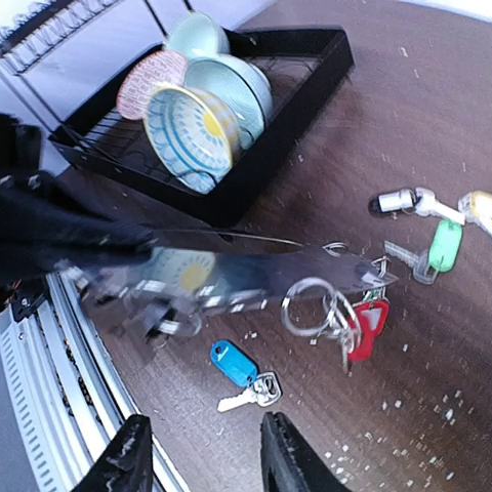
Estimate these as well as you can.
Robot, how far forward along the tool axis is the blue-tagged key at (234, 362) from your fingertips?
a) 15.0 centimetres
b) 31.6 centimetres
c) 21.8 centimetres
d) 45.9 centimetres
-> a) 15.0 centimetres
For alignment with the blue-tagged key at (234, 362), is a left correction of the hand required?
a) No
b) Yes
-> a) No
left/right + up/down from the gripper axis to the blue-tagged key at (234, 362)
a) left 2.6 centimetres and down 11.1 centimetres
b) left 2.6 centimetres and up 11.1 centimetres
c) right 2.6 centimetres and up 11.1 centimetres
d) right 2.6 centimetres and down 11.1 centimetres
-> d) right 2.6 centimetres and down 11.1 centimetres
